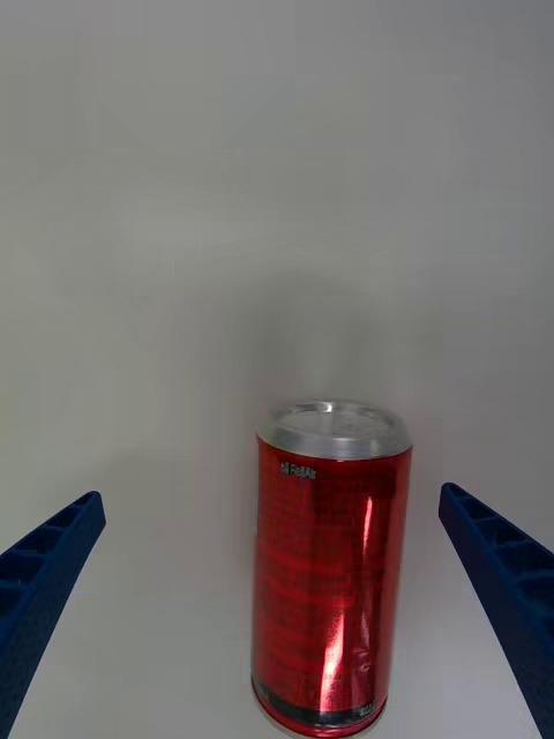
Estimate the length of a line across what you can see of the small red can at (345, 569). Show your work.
Actual span ≈ 4.9 cm
Opposite edges: (254, 566), (399, 571)
Span in pixels = √((399 - 254)² + (571 - 566)²) = 145 px
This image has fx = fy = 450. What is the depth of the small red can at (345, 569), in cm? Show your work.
Depth = focal length · actual span / span in pixels = 450 · 4.9 / 145 = 15.2 cm
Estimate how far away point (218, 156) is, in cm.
17.3
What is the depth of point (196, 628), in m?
0.207
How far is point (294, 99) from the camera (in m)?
0.162
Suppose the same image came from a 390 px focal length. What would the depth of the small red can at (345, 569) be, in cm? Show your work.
Depth = focal length · actual span / span in pixels = 390 · 4.9 / 145 = 13.2 cm
